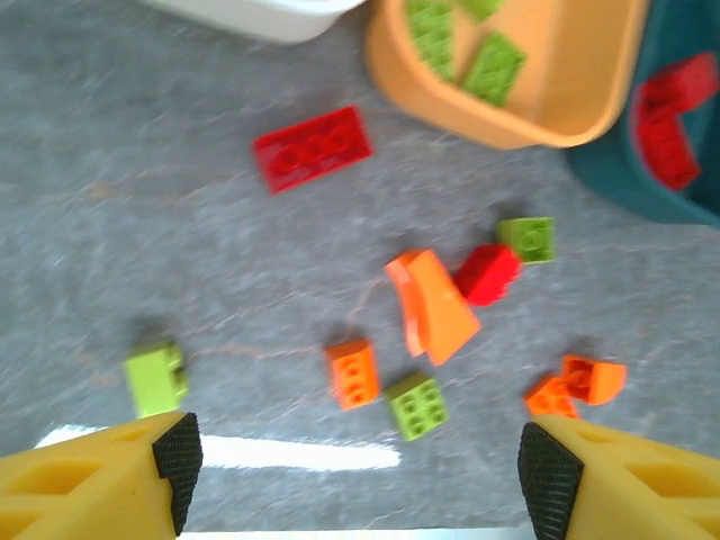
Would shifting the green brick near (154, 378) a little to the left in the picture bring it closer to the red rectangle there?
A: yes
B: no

B

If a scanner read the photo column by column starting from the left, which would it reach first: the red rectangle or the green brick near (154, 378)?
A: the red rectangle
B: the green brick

B

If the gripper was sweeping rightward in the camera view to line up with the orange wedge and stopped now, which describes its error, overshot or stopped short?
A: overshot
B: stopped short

B

